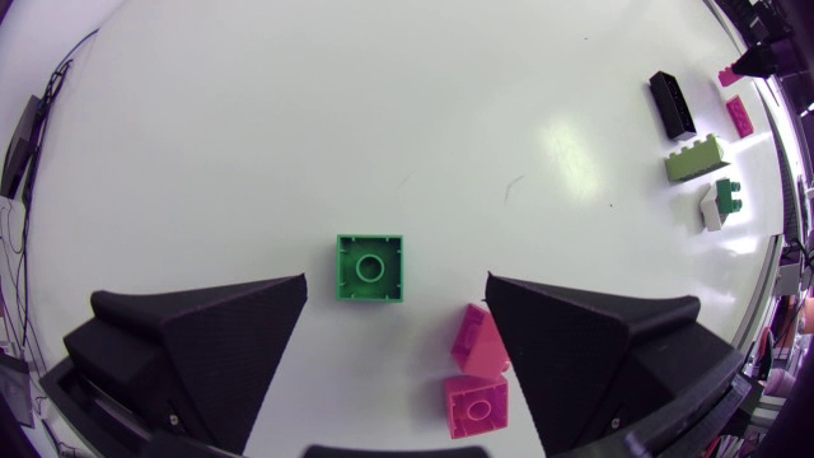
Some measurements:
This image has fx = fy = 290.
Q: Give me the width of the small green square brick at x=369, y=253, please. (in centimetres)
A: 3.1
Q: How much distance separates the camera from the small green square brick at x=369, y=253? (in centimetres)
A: 13.9
